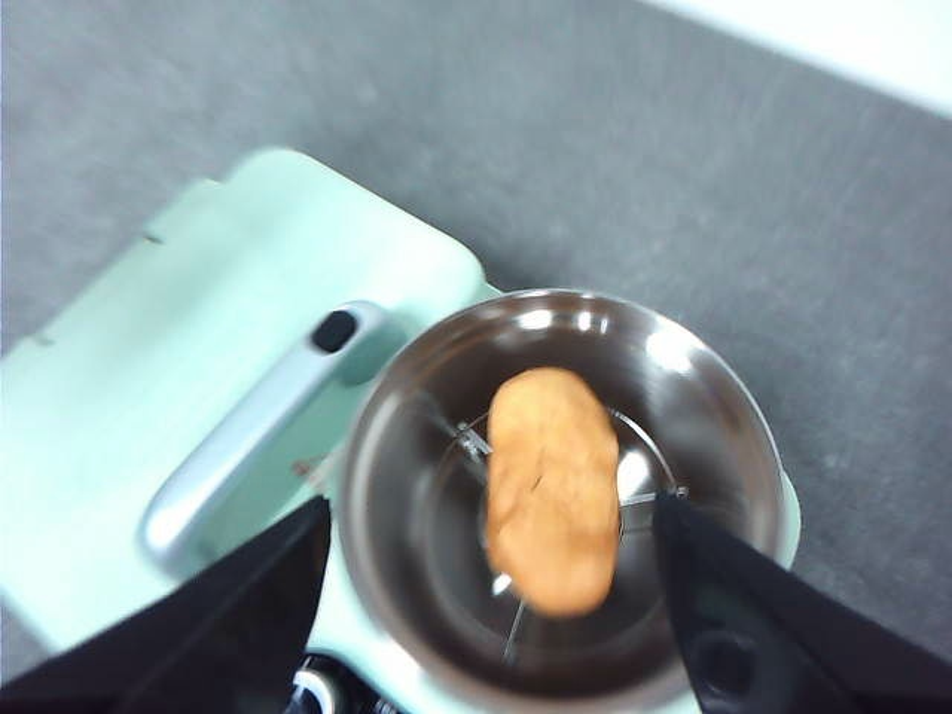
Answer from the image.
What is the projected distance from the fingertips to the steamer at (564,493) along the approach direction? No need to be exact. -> About 94 mm
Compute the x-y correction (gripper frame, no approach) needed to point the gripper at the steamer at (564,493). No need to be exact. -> 26 mm to the right; 56 mm down
